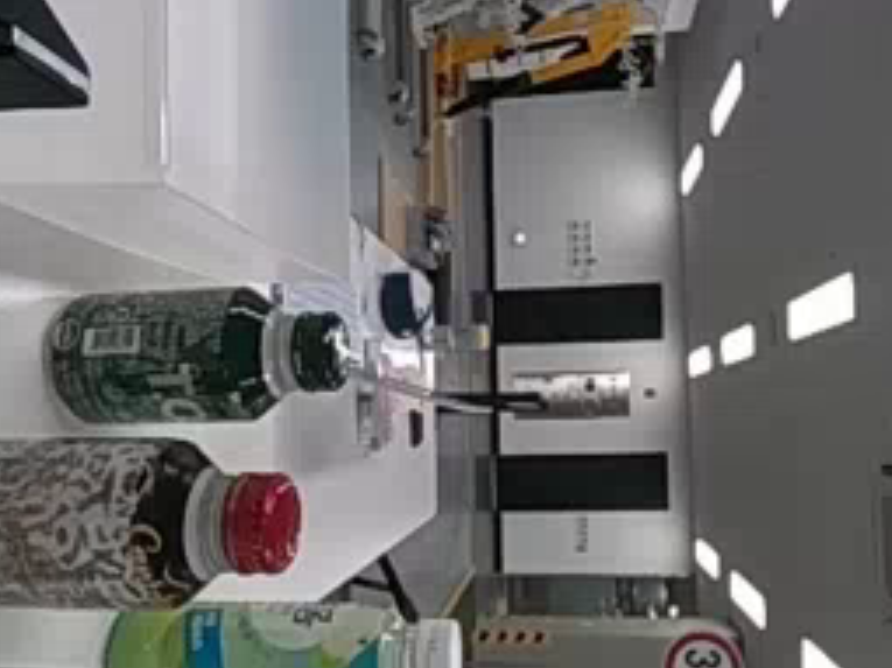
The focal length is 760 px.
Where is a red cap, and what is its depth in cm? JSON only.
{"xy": [264, 508], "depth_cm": 27.7}
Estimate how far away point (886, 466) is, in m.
3.696
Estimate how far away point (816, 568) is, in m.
4.600
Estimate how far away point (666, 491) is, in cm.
803.2
